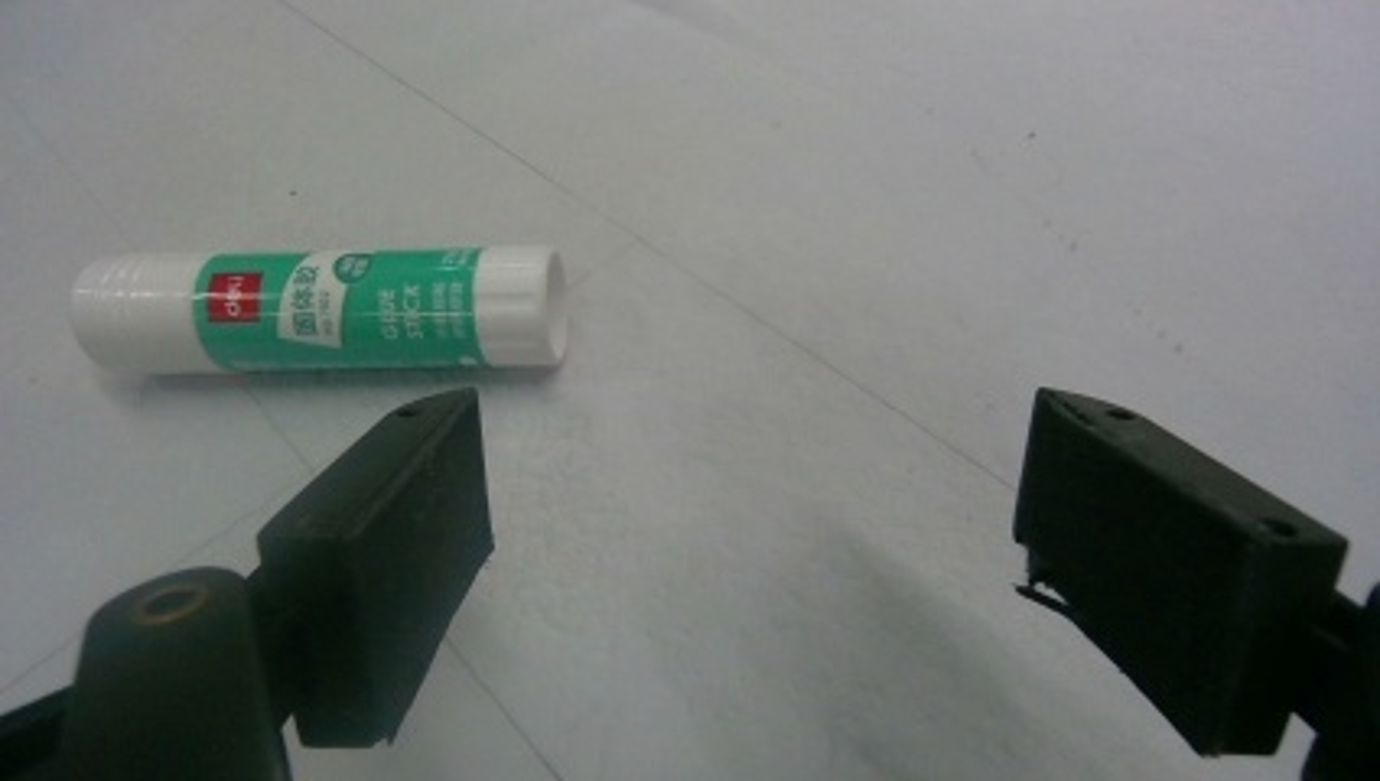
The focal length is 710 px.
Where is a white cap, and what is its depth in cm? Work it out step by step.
Location: (131, 291)
Opposite edges: (73, 317), (190, 311)
Apparent span = √((190 - 73)² + (317 - 311)²) = 117 px
Actual span ≈ 2.4 cm
Depth = focal length × actual span / apparent span = 710 × 2.4 / 117 = 14.6 cm
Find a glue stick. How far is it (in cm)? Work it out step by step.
Location: (388, 307)
Opposite edges: (317, 251), (319, 365)
Apparent span = √((319 - 317)² + (365 - 251)²) = 114 px
Actual span ≈ 2.3 cm
Depth = focal length × actual span / apparent span = 710 × 2.3 / 114 = 14.3 cm
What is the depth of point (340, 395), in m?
0.153
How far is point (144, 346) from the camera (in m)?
0.141
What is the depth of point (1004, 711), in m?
0.116
